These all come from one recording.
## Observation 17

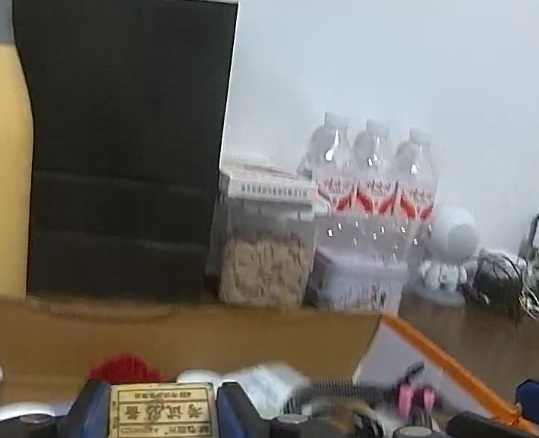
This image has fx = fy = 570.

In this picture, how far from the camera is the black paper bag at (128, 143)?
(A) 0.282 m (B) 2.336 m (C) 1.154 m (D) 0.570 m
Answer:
(D) 0.570 m
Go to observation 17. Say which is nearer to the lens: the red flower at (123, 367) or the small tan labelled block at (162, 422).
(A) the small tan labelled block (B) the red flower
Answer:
(A) the small tan labelled block
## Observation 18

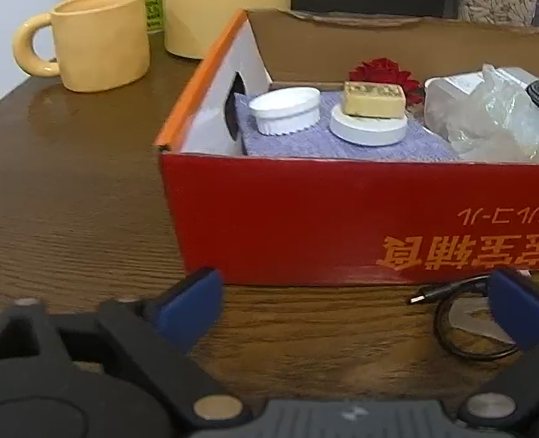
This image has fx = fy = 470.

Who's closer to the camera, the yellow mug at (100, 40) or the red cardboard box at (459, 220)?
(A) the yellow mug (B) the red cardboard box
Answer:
(B) the red cardboard box
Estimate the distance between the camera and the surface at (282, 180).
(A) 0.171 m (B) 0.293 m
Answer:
(A) 0.171 m
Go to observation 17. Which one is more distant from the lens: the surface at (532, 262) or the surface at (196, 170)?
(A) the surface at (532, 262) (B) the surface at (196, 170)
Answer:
(A) the surface at (532, 262)
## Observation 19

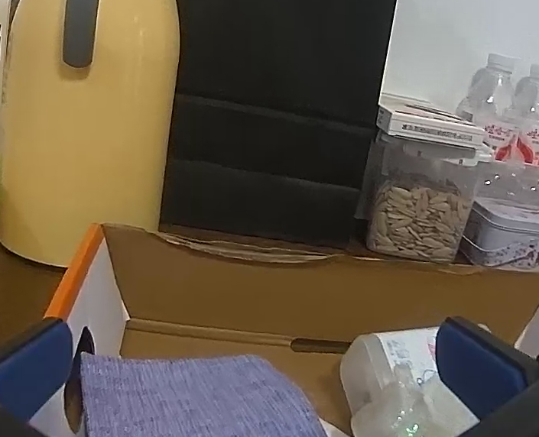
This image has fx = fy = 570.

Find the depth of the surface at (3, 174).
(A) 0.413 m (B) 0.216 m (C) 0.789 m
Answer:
(A) 0.413 m
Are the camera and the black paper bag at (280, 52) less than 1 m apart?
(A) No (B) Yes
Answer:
(B) Yes
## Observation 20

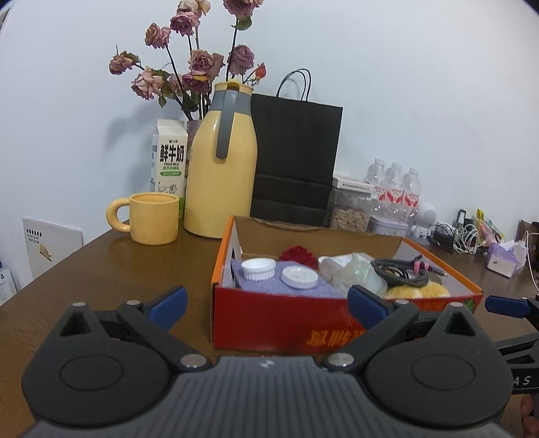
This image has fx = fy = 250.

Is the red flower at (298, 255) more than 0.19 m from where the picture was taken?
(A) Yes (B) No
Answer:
(A) Yes
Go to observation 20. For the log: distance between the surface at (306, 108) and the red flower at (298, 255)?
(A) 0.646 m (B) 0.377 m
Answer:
(B) 0.377 m
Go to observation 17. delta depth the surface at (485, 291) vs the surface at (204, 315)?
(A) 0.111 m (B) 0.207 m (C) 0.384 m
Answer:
(C) 0.384 m
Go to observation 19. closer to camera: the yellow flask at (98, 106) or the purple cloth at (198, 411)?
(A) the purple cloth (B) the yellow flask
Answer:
(A) the purple cloth
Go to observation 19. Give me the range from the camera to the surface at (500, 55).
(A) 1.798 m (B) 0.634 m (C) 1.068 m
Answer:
(B) 0.634 m
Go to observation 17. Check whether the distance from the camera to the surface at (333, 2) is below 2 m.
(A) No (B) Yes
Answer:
(B) Yes
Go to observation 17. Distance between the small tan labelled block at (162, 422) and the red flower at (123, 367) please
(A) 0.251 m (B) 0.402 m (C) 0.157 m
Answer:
(A) 0.251 m
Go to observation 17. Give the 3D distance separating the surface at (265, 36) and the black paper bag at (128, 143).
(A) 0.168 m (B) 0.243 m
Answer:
(B) 0.243 m
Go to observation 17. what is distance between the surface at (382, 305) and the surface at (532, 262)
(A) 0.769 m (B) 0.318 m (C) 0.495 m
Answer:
(B) 0.318 m
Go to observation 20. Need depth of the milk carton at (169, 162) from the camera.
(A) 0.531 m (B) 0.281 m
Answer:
(A) 0.531 m
